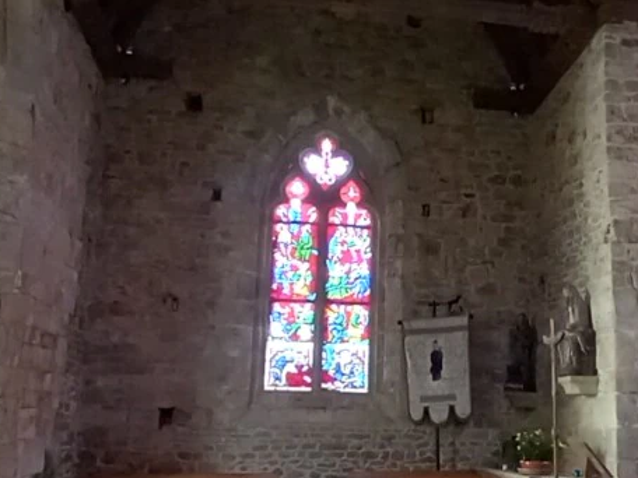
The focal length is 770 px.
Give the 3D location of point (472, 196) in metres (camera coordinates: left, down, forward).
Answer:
(-1.65, -0.43, 7.90)

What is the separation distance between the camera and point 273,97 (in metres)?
8.08

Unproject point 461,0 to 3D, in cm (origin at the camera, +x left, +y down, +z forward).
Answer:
(-117, -186, 610)

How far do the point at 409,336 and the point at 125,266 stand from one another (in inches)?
107

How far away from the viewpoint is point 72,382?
271 inches

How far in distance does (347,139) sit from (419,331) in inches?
85.4

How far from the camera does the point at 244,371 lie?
7.35 m

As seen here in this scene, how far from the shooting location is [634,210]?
5.65m

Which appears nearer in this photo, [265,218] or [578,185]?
[578,185]

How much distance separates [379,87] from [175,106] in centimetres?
204

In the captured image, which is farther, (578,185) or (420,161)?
(420,161)

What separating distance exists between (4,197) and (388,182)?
3.73m

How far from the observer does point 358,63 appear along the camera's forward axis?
820cm

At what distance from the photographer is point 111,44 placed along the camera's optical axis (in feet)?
24.5

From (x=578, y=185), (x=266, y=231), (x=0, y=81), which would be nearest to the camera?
(x=0, y=81)

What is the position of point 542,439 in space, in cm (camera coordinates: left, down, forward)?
(-189, 168, 612)

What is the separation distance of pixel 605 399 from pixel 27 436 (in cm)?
413

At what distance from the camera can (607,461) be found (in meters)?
5.33

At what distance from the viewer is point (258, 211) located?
7.77 metres

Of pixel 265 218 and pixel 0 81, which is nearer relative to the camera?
pixel 0 81

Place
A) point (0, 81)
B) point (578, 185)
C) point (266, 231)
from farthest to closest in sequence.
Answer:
point (266, 231) → point (578, 185) → point (0, 81)

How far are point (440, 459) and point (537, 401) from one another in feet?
3.58

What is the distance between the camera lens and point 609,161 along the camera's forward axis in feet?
18.9
